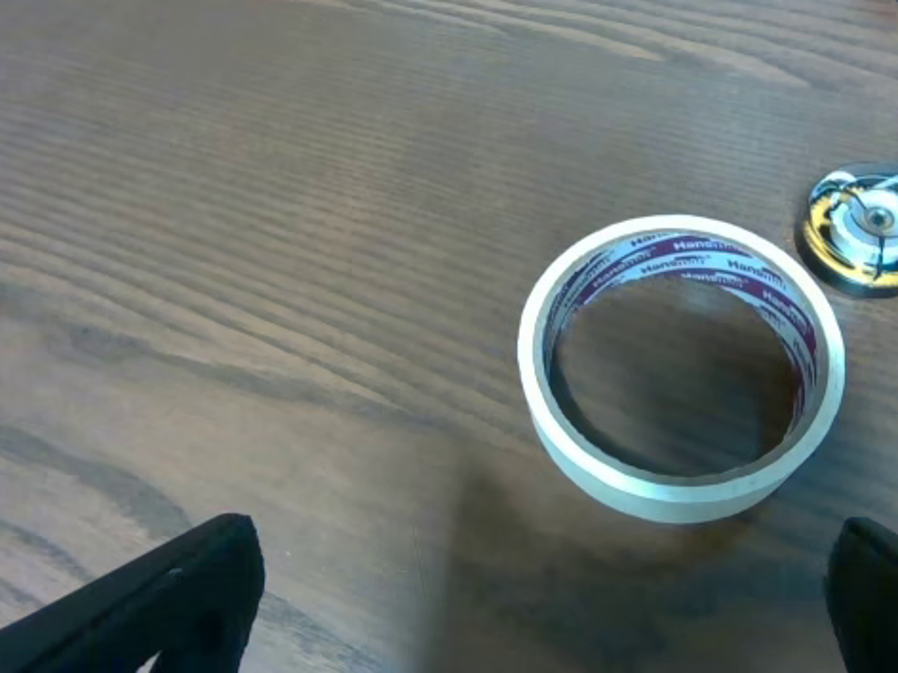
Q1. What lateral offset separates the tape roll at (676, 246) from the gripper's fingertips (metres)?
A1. 0.044 meters right

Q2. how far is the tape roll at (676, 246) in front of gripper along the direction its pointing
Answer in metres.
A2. 0.119 meters

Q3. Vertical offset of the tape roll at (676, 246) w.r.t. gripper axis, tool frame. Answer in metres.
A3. 0.010 meters up

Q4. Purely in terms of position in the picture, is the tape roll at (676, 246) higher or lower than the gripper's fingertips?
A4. higher

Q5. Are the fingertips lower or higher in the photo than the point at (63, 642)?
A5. higher

